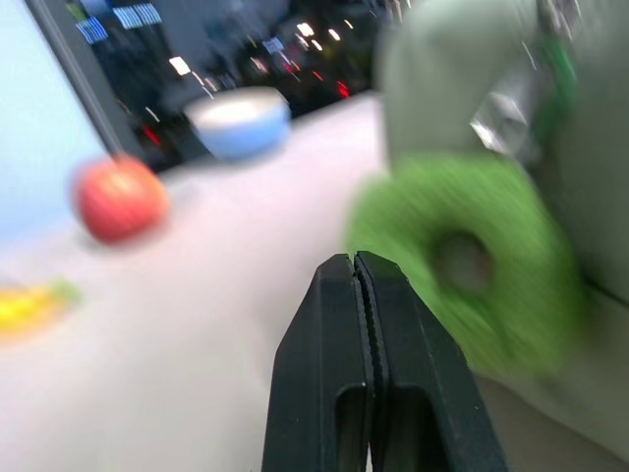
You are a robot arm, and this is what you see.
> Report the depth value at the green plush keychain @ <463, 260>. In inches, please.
4.0
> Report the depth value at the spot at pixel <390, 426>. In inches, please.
2.4
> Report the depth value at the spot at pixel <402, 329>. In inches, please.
2.6
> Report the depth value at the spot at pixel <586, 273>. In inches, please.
3.7
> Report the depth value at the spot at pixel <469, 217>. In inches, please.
3.7
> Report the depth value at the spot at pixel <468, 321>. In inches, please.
4.1
